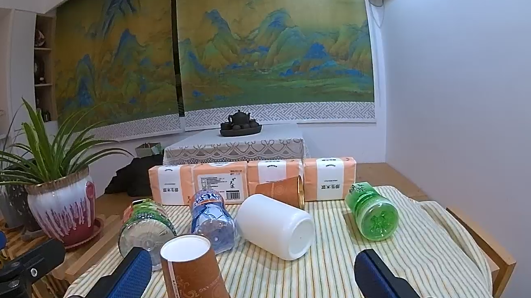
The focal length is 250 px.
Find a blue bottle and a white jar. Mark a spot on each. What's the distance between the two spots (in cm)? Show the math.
Blue bottle: at (212, 221), depth ≈ 33.8 cm
White jar: at (275, 225), depth ≈ 31.8 cm
Offset across the image ≈ 8.4 cm
Depth offset = 33.8 − 31.8 = 2.0 cm
Straight-line distance = √(offset across the image² + depth offset²) = √(8.4² + 2.0²) = 8.6 cm
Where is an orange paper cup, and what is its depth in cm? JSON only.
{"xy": [195, 288], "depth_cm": 21.9}
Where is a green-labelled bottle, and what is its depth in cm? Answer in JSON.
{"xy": [147, 231], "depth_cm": 30.6}
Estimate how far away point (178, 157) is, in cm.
124.8
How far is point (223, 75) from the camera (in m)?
1.757
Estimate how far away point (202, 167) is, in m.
0.521
